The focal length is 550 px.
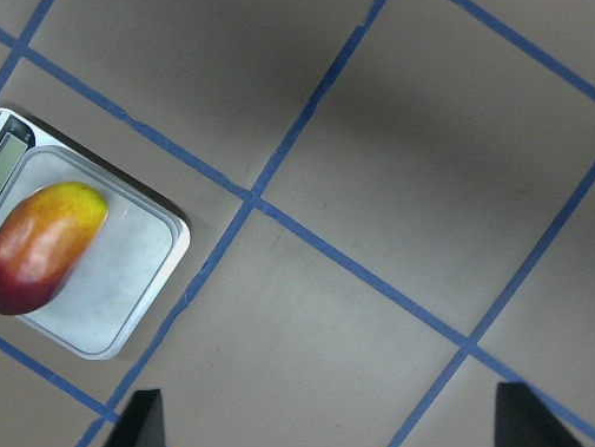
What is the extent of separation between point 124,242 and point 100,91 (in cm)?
13.5

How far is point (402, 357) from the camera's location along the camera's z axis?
0.505m

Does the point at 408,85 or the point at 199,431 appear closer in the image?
the point at 408,85

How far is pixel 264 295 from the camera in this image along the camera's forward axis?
0.495 m

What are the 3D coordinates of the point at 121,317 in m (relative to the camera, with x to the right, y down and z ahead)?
(-0.148, 0.079, 0.460)

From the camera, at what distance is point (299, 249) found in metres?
0.490

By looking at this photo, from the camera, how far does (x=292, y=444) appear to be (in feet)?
1.689

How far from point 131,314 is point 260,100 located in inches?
8.40

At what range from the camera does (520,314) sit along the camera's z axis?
501 mm

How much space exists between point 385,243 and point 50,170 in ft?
0.960

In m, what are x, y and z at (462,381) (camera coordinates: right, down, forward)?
(0.150, 0.144, 0.508)

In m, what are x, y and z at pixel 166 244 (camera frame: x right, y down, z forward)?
(-0.108, 0.018, 0.451)

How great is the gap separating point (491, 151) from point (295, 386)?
274mm

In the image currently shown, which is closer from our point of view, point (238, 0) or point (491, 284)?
point (238, 0)

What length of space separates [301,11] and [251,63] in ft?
0.200

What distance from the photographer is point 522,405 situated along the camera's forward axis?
0.134 meters

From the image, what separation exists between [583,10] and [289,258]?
0.331m

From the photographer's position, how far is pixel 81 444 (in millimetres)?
513

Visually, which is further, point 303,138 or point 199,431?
point 199,431

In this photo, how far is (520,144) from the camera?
0.480 meters

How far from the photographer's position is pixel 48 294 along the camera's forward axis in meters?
0.409
